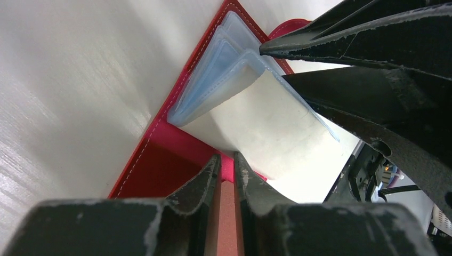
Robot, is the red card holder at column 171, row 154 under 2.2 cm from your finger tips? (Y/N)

N

